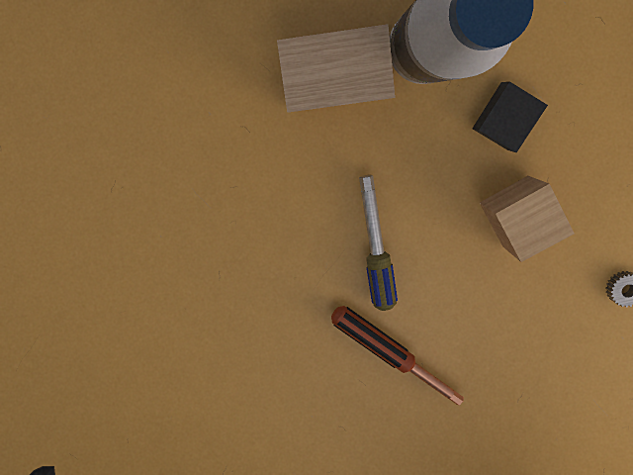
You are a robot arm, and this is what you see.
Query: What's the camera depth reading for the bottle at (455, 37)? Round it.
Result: ~0.23 m
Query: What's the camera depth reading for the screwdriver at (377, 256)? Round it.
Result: ~0.38 m
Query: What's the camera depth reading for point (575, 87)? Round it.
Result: ~0.36 m
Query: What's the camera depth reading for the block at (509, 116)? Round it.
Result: ~0.35 m
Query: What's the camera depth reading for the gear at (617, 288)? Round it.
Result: ~0.39 m
